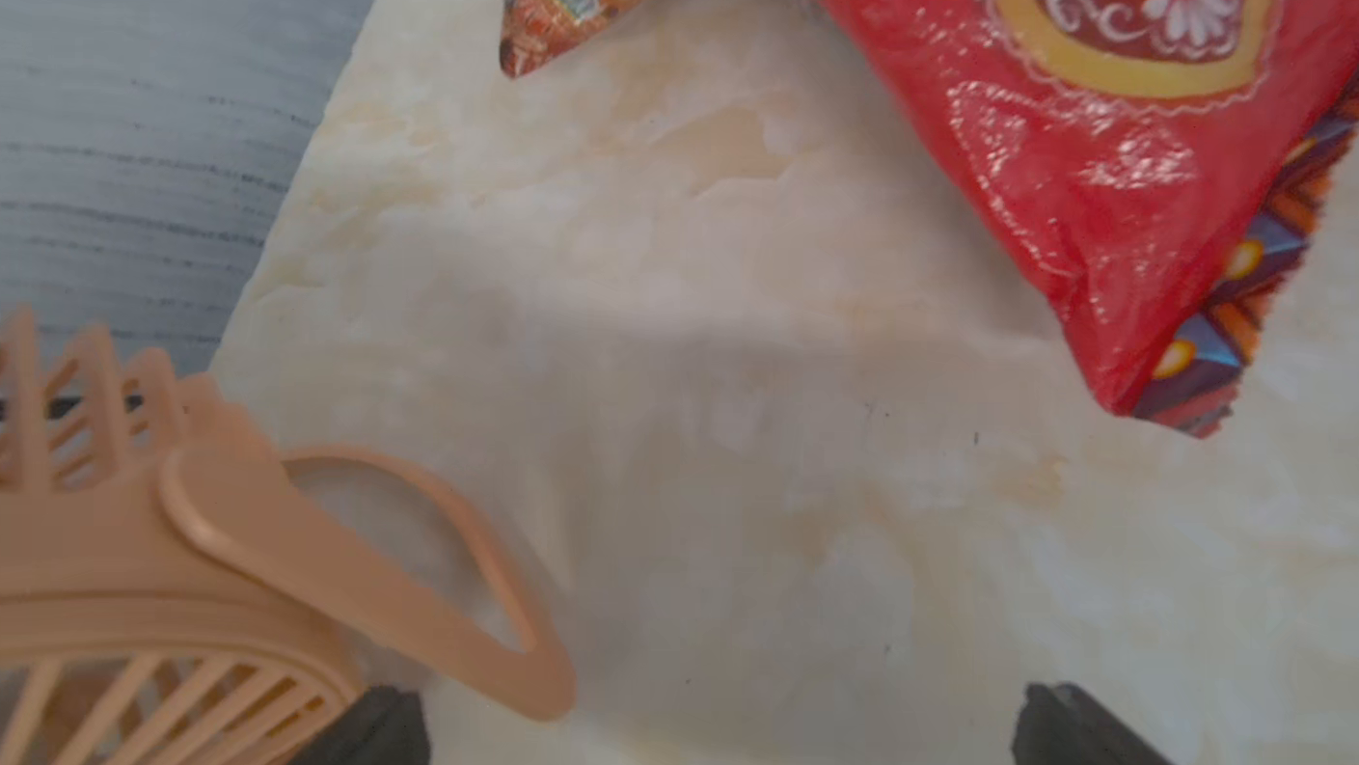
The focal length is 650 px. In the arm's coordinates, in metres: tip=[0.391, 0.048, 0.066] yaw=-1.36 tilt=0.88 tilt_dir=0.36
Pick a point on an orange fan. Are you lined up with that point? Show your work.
Orange fan: pixel (4, 574)
Spot straight below the gripper: (731, 656)
Gap right in the image ~ -0.069 m
Gap up in the image ~ 0.014 m
Image right, in the arm's axes = (cos(yaw), sin(yaw)) = (cos(-1.36), sin(-1.36)) = (0.209, -0.978)
Image up, in the arm's axes = (-sin(yaw), cos(yaw)) = (0.978, 0.209)
Move = gap right * image right + gap up * image up = -0.069 * (0.209, -0.978) + 0.014 * (0.978, 0.209) = (-0.001, 0.070) m
Goal = tip + move = (0.391, 0.048) + (-0.001, 0.070) = (0.390, 0.118) m
Distance to move = sqrt((-0.001)**2 + 0.070**2) = 0.070 m
Lined up (within 0.02 m)? 0.070 >= 0.02, so no
